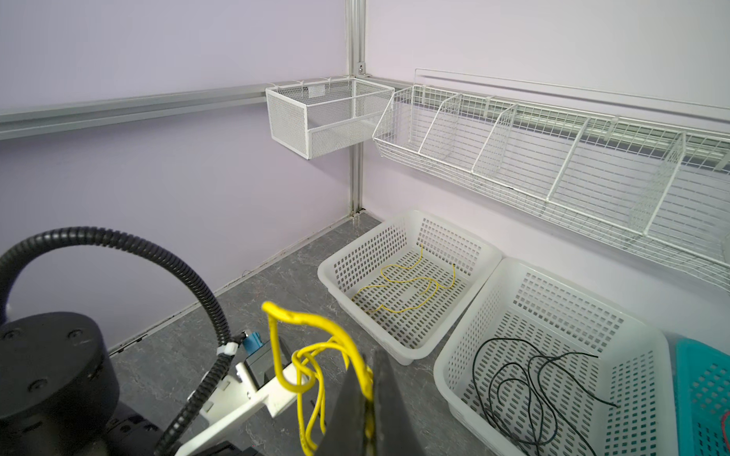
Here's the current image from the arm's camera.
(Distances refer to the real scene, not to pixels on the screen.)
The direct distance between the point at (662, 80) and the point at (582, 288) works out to 34 centimetres.
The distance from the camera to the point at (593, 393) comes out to 46 centimetres.
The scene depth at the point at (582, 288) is 51 centimetres.
